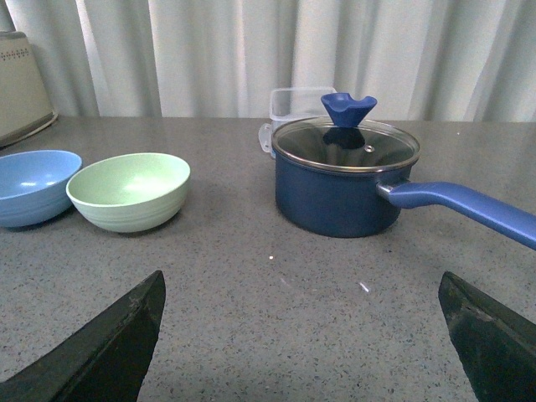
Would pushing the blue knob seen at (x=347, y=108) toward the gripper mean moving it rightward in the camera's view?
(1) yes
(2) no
(2) no
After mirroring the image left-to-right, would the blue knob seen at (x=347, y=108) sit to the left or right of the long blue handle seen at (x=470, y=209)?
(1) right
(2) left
(1) right
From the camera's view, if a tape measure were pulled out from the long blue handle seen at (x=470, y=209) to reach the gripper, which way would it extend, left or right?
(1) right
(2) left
(2) left
